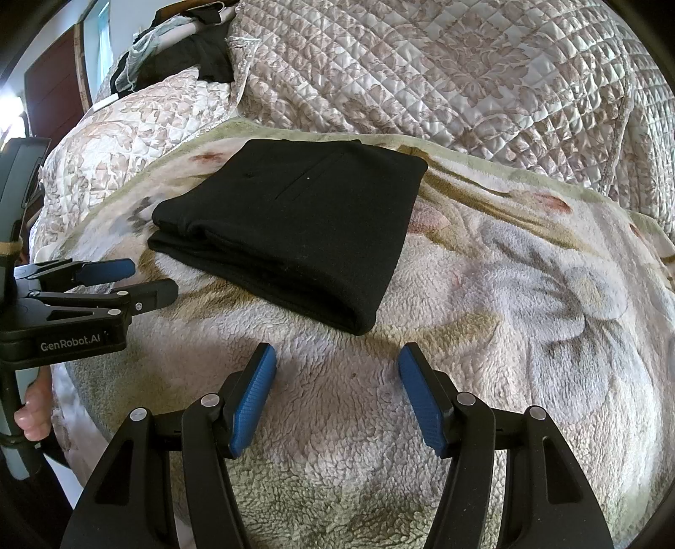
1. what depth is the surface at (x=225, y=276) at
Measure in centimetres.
I'd estimate 15.1 centimetres.
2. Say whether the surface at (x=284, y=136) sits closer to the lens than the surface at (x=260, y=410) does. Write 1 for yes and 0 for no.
0
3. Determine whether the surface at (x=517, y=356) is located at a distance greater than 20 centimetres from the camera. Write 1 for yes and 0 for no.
0
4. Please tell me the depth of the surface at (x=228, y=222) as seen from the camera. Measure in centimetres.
14.9 centimetres from the camera.
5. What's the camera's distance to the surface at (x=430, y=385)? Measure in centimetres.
Its depth is about 7.9 centimetres.
